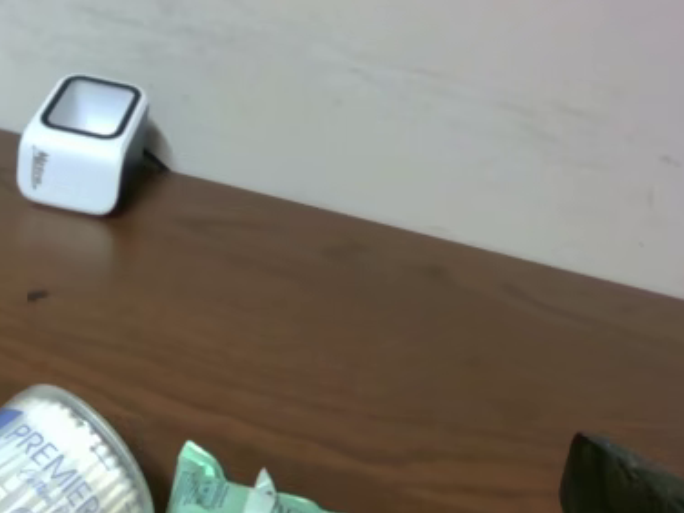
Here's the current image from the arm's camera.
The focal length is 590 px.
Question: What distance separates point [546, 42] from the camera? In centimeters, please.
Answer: 54.0 centimeters or so.

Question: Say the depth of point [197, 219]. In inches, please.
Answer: I'd say 20.8 inches.

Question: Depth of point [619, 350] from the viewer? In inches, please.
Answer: Close to 20.7 inches.

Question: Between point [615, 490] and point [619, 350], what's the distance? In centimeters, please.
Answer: They're about 48.1 centimeters apart.

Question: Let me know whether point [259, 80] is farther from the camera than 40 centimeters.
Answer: Yes

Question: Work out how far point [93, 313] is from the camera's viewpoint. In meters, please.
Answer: Roughly 0.375 meters from the viewpoint.

